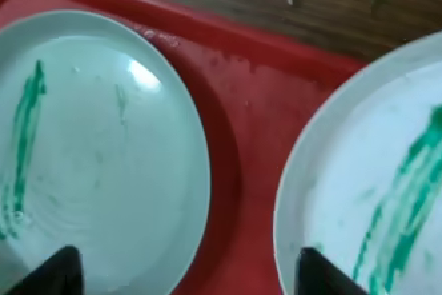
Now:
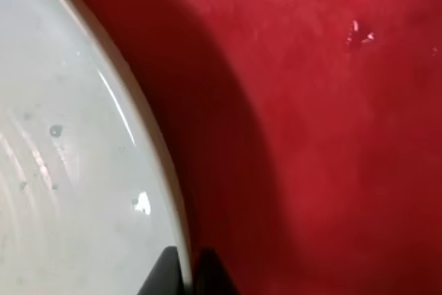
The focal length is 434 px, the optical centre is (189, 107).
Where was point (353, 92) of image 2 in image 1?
[244, 129]
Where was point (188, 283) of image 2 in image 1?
on the gripper
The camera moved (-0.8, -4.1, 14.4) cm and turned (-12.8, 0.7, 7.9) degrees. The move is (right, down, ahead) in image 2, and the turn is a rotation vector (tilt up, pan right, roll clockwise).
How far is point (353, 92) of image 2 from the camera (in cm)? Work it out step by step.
Match in image 1: (244, 129)
Lens distortion: small
With the camera's turn undone = (244, 129) rotated by (12.8, -0.7, -7.9) degrees = (235, 24)
Parallax in x = 235 − 353 = -118 px
Pixels from centre = 235 − 189 = 46 px
Depth = (focal length × move right − pixels from centre × move ahead) ÷ parallax = (434 × (-0.8) − 46 × 14.4) ÷ (-118) = (-347.2 − 662.4) ÷ (-118) = -1009.6 ÷ (-118) = 8.6 cm
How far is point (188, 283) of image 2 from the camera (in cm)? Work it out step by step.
Match in image 1: it moves with the camera, so can't triangulate
Estimated depth ≈ 8.5 cm
